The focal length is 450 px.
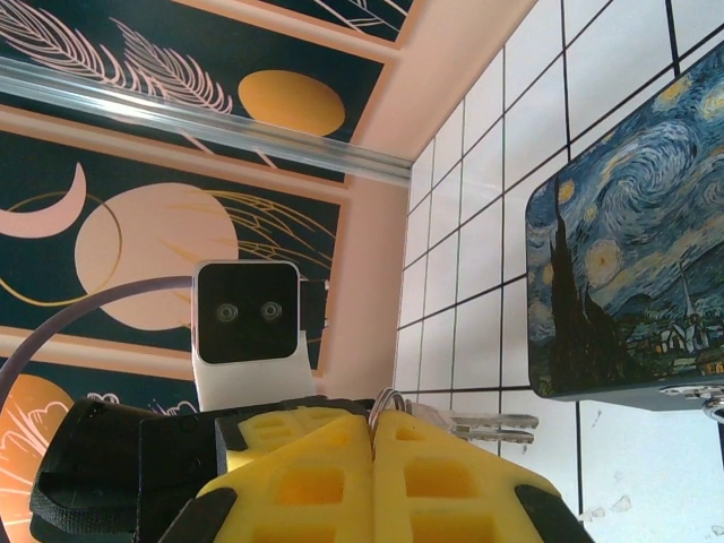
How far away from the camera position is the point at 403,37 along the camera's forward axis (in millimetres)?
586

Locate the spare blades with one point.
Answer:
(494, 428)

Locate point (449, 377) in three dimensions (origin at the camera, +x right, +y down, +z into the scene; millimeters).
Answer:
(101, 116, 514)

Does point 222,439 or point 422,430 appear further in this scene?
point 222,439

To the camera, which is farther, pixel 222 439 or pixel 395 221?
pixel 395 221

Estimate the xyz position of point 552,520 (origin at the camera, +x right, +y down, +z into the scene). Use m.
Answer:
(0.024, 0.030, 0.055)

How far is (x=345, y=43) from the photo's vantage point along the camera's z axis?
0.607 metres

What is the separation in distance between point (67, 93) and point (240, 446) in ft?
2.766

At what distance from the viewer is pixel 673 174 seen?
0.181m

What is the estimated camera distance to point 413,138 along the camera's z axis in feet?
2.586

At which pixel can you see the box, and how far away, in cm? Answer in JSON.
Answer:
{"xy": [634, 250], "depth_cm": 19.3}

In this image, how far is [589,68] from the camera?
1.202ft

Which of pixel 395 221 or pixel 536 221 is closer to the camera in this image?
pixel 536 221

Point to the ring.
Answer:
[390, 398]

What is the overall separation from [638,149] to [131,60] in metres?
0.736

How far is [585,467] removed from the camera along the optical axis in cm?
29.6

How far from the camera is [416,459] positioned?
0.232ft

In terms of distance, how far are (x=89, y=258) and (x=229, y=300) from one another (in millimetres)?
645

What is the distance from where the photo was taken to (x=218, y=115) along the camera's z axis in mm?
786

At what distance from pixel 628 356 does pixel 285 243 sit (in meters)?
0.659
